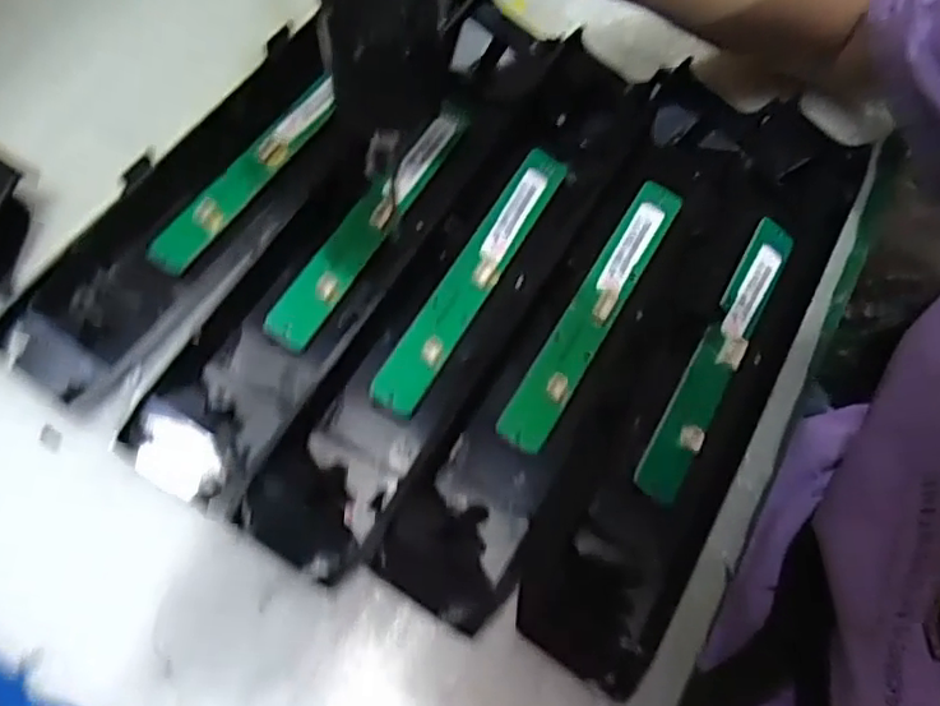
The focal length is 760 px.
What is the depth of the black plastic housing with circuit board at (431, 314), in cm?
33.0
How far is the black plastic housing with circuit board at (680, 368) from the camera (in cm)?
31.3
